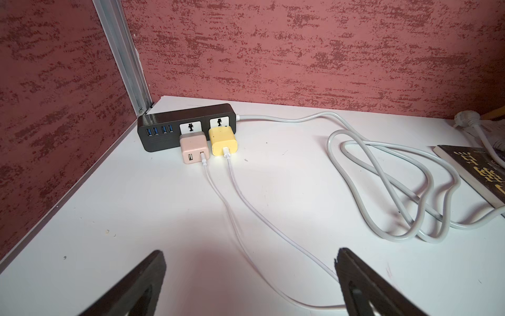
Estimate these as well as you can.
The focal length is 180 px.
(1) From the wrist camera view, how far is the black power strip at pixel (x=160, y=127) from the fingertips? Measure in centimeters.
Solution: 24.9
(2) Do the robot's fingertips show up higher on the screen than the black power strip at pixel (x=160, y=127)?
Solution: no
